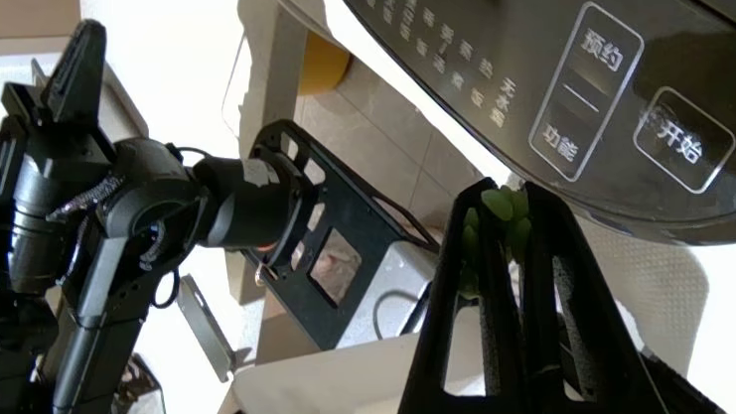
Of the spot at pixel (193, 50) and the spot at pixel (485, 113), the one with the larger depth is the spot at pixel (193, 50).
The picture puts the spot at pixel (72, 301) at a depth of 49.8 cm.
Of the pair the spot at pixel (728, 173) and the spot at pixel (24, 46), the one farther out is the spot at pixel (24, 46).
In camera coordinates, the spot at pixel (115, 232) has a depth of 47.1 cm.
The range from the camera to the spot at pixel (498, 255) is 11.0 cm.
